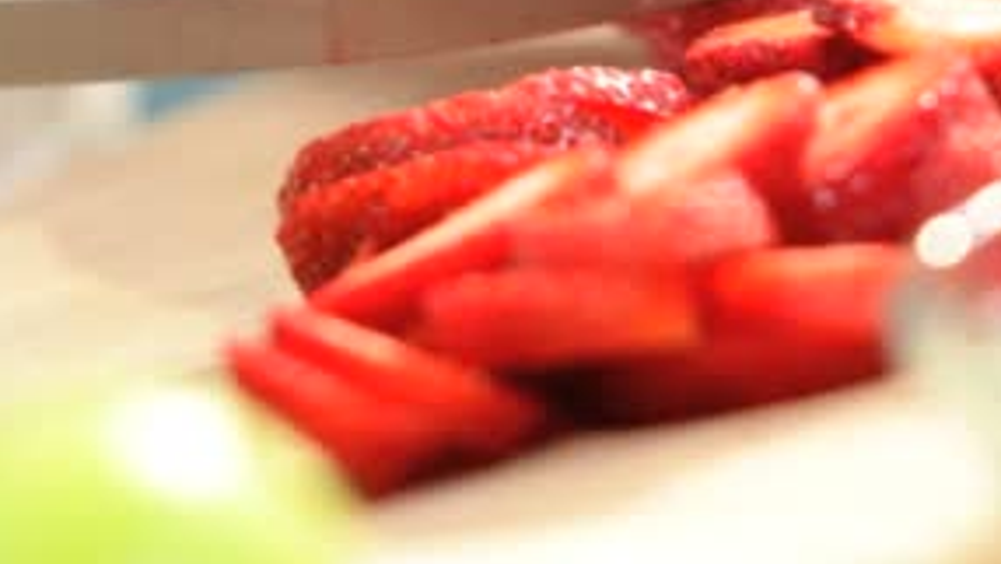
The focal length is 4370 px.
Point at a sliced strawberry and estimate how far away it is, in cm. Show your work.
Position in the image: (498, 120)
Edge pixels: (292, 162), (687, 89)
Size in pixels = sqrt((687 - 292)^2 + (162 - 89)^2) = 402 px
Actual size: about 4.1 cm
Depth = focal length * actual size / size in pixels = 4370 * 4.1 / 402 = 44.6 cm
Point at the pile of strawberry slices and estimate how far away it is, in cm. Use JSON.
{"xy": [701, 208], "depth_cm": 38.6}
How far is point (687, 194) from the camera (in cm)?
38.7
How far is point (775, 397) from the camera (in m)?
0.390
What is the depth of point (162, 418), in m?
0.298
